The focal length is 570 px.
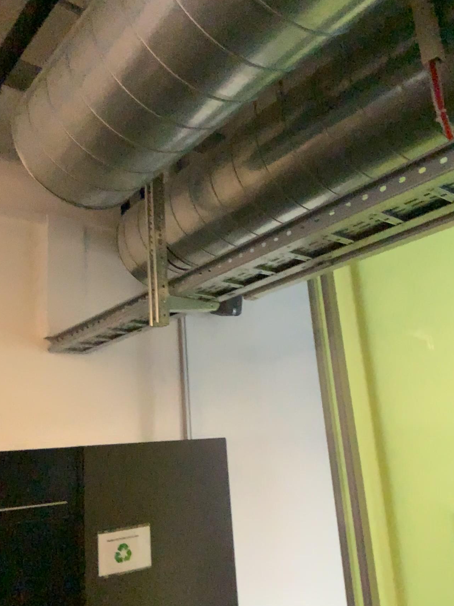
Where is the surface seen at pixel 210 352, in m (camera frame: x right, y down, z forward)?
(-0.10, 0.29, 3.29)

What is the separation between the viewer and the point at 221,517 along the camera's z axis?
2357mm

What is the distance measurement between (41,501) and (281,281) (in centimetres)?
109

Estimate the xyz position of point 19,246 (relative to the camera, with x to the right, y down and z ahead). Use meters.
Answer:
(-0.99, -0.27, 2.70)

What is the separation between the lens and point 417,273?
78.9 inches

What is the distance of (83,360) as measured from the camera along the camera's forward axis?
2.77 meters

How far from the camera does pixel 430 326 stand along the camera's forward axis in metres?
1.95

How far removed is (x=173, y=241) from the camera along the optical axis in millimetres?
2015

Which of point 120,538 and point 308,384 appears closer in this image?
point 120,538

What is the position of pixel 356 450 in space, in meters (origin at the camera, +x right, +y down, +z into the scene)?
(0.48, 0.54, 2.10)

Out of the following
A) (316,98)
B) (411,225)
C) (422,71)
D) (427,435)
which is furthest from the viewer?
(427,435)

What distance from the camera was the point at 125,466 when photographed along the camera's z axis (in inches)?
83.7

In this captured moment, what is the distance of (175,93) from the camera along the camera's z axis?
1149mm

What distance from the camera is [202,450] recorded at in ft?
7.80

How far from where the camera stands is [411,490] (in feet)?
6.40

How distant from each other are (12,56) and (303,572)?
3.05 metres

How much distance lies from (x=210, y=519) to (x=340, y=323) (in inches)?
37.5

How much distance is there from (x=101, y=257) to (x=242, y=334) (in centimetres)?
105

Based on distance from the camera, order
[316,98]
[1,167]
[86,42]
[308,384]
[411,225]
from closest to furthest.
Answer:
[86,42], [411,225], [316,98], [1,167], [308,384]

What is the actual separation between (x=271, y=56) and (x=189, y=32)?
157 mm

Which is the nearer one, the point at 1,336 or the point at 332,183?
the point at 332,183

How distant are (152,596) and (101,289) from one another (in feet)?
4.68
